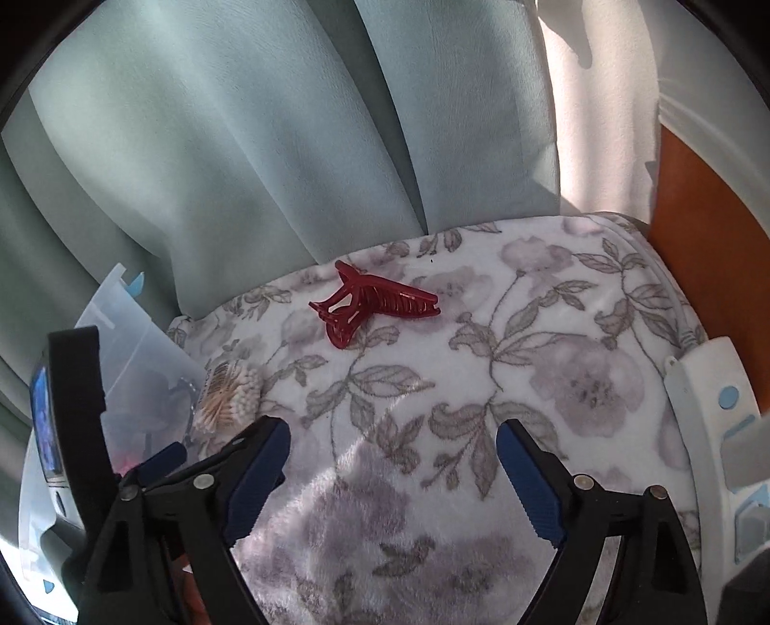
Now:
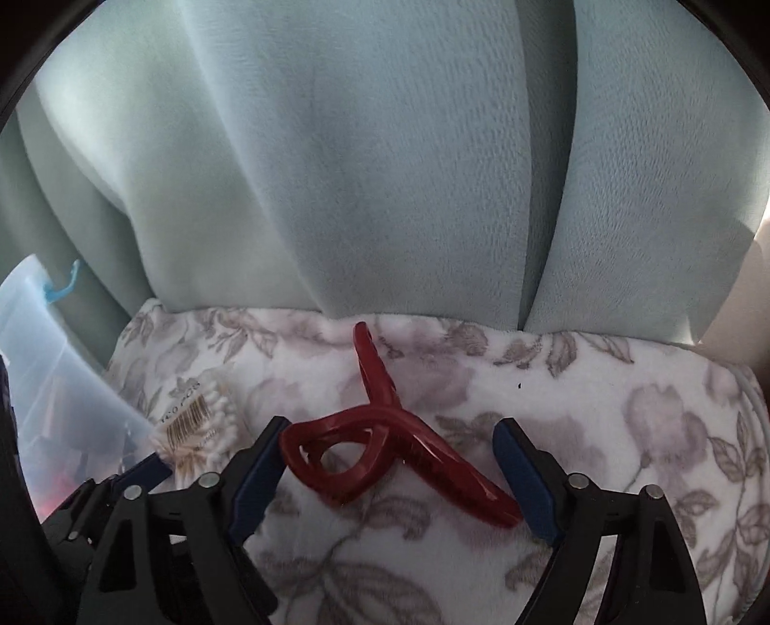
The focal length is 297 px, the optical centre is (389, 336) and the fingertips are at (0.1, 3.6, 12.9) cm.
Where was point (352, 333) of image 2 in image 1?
[336, 268]
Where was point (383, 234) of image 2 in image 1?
[337, 201]
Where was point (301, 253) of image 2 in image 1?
[301, 227]
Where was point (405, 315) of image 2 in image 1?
[363, 249]
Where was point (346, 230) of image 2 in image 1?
[319, 203]
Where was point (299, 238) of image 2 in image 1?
[298, 217]
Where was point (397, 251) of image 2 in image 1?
[347, 210]
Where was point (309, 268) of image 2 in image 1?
[306, 235]
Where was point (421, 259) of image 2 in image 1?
[359, 211]
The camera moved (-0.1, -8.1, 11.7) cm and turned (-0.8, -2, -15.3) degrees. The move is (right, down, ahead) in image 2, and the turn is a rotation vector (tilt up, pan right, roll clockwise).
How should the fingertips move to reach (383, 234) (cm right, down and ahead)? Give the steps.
In image 1: (337, 201)
Lens distortion: too large to triangulate
Depth: about 11.2 cm
Right of the camera: about -0.2 cm
Down from the camera: about -4.0 cm
Offset = (right, down, depth) - fingertips = (-0.2, -4.0, 11.2) - (0.1, 3.6, 12.9) = (-0.3, -7.6, -1.7) cm
Would the fingertips close on that exact spot? no
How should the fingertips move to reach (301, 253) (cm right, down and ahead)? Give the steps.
In image 1: (301, 227)
Lens distortion: too large to triangulate
Depth: about 13.0 cm
Right of the camera: about -4.1 cm
Down from the camera: about -3.9 cm
Offset = (right, down, depth) - fingertips = (-4.1, -3.9, 13.0) - (0.1, 3.6, 12.9) = (-4.2, -7.5, 0.1) cm
Would the fingertips close on that exact spot? no
